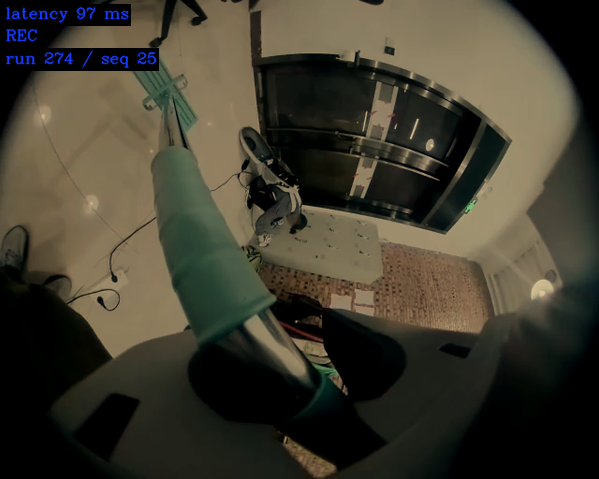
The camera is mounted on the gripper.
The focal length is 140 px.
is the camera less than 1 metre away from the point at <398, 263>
Nope
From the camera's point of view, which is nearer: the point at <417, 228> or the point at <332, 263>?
Pretty sure it's the point at <332, 263>.
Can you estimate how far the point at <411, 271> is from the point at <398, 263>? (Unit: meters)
It's about 0.3 metres.
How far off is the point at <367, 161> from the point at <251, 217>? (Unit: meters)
Estimated: 1.6 metres.
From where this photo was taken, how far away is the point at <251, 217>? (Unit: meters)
Depth: 1.7 metres.
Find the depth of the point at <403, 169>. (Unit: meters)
That's 1.5 metres.
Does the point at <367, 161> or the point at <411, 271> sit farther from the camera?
The point at <411, 271> is the farther one.
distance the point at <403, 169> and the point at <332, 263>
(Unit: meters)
Straight line: 1.6 metres.
